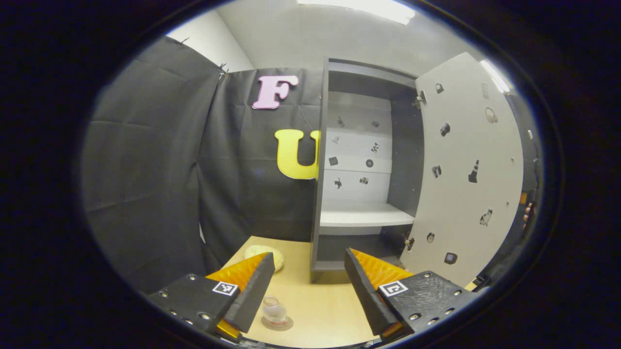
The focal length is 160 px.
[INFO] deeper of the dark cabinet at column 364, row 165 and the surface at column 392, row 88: the dark cabinet at column 364, row 165
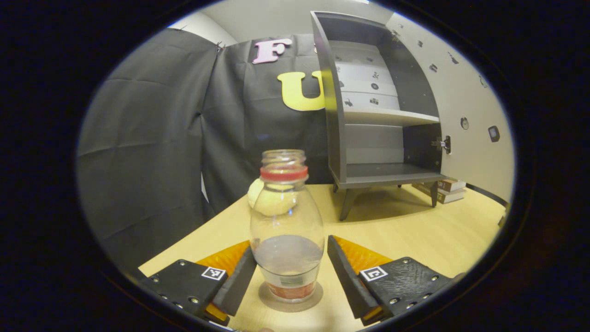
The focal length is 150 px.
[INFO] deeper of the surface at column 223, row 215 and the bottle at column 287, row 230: the surface at column 223, row 215
